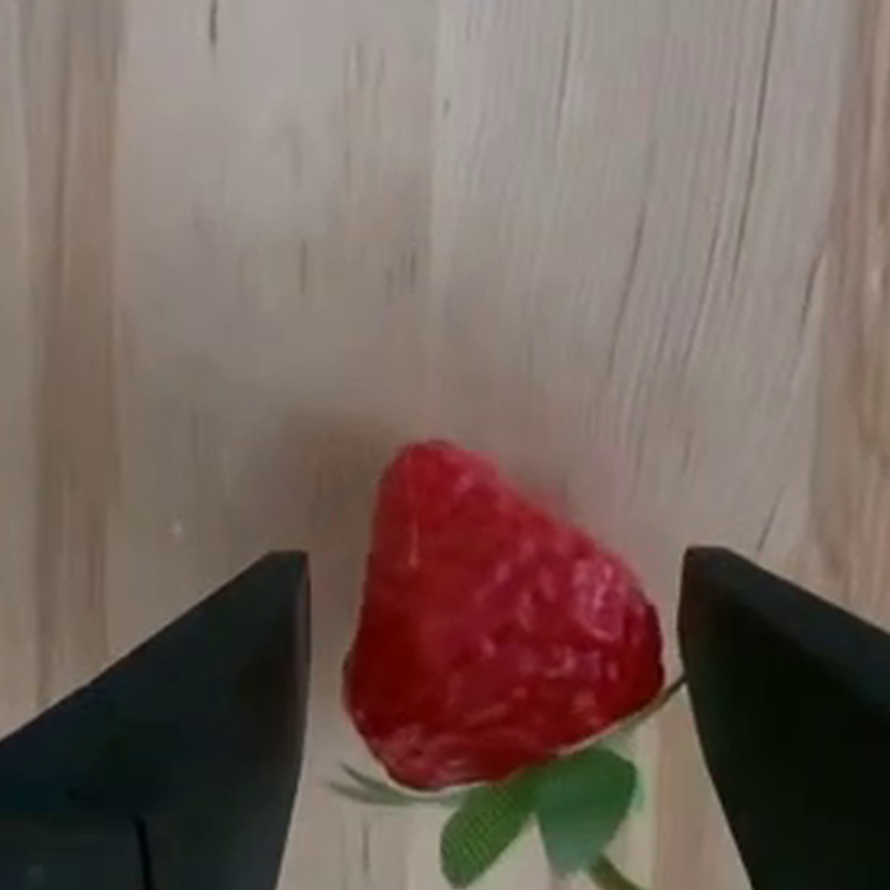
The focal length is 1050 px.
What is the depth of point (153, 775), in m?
0.06
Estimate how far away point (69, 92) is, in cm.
11.3
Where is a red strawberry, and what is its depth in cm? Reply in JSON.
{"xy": [506, 648], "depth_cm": 9.3}
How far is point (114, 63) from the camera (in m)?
0.11
